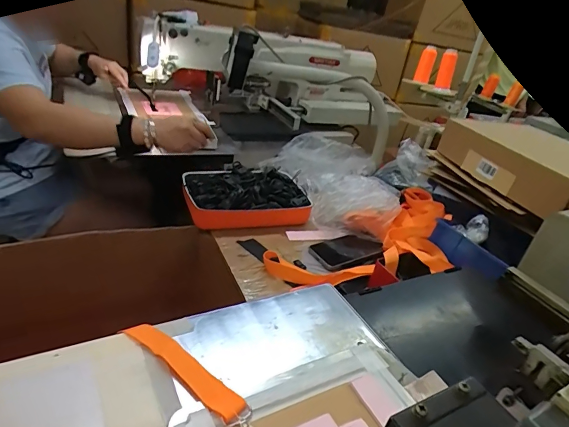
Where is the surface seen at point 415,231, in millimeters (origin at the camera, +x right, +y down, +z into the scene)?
(279, 39, 827)

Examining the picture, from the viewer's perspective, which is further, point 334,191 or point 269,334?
point 334,191

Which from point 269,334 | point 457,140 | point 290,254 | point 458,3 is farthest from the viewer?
point 458,3

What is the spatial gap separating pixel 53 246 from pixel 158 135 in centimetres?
27.0

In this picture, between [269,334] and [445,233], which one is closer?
[269,334]

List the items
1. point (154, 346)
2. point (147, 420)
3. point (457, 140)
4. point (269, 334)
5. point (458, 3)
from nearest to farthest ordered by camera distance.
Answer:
point (147, 420), point (154, 346), point (269, 334), point (457, 140), point (458, 3)

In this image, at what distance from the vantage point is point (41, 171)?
0.94 meters

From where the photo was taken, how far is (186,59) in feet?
4.16

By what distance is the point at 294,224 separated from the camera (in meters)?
0.85

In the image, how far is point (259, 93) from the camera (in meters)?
1.39

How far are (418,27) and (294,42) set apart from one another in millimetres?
1318

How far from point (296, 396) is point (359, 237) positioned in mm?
481

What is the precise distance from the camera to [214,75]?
1.25m

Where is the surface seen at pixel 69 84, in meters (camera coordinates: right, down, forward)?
(-0.621, -0.371, 1.121)

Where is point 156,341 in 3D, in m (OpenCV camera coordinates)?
(-0.137, 0.137, 0.416)

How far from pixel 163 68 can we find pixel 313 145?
0.51 meters

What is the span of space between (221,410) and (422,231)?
0.61 meters

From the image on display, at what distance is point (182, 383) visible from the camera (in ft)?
1.25

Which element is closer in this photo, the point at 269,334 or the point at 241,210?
the point at 269,334

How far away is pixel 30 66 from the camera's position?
0.72 metres

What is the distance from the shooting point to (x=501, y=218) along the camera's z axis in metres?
0.74

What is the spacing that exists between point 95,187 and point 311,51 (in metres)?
0.87

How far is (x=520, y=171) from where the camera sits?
2.392ft
